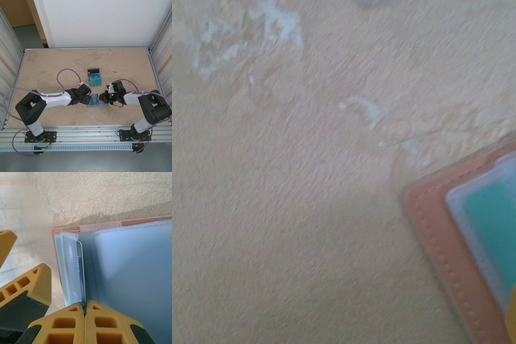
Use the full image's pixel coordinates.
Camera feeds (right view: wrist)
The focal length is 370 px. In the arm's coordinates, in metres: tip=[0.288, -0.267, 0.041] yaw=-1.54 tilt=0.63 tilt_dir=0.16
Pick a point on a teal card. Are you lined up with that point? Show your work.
Teal card: at (501, 242)
Where the gripper would land if it went straight down: (327, 287)
Error right in the image ≈ 0.051 m
Error up in the image ≈ 0.015 m
Image right, in the arm's axes = (cos(yaw), sin(yaw)) = (cos(-1.54), sin(-1.54)) = (0.031, -1.000)
Image up, in the arm's axes = (-sin(yaw), cos(yaw)) = (1.000, 0.031)
Move = error right × image right + error up × image up = 0.051 × (0.031, -1.000) + 0.015 × (1.000, 0.031) = (0.017, -0.051) m
Target = tip + move = (0.288, -0.267) + (0.017, -0.051) = (0.305, -0.318) m
Distance to move = √(0.017² + (-0.051)²) = 0.054 m
Lined up (within 0.02 m)? 0.054 ≥ 0.02, so no
